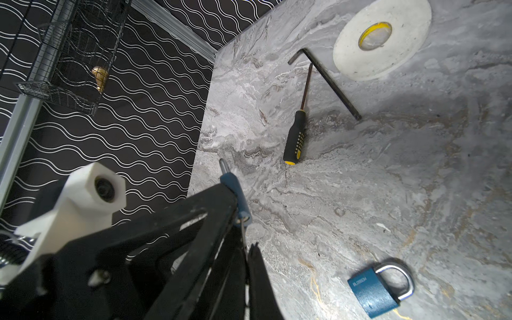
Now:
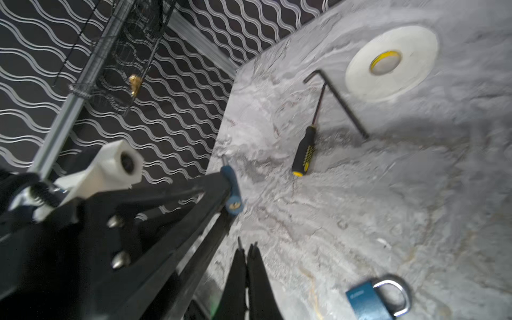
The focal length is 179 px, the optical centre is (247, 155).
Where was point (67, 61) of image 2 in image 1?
[11, 54]
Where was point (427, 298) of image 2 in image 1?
[430, 278]
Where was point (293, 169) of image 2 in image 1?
[284, 157]
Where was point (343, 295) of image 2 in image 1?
[345, 283]
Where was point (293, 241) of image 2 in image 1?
[290, 232]
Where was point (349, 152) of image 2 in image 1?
[342, 135]
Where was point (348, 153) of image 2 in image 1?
[341, 136]
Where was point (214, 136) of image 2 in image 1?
[198, 128]
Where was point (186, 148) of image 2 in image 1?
[169, 144]
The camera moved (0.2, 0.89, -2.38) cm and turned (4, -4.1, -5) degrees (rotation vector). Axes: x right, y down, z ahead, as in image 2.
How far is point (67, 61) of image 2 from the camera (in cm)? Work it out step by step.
In image 1: (11, 54)
Lens distortion: small, but non-square pixels can throw off triangulation
Depth ≈ 45.4 cm
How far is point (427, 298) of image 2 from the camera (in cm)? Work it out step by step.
In image 1: (430, 278)
Lens distortion: small, but non-square pixels can throw off triangulation
Depth ≈ 18.4 cm
